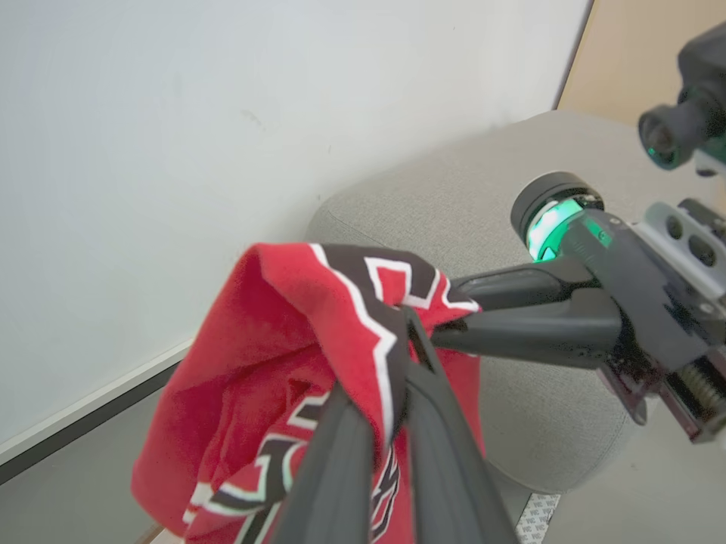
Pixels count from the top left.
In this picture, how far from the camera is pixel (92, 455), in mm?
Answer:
approx. 597 mm
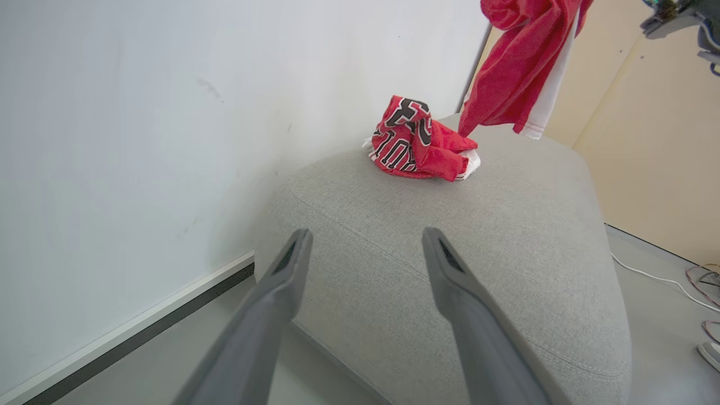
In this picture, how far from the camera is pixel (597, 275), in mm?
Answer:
approx. 367 mm
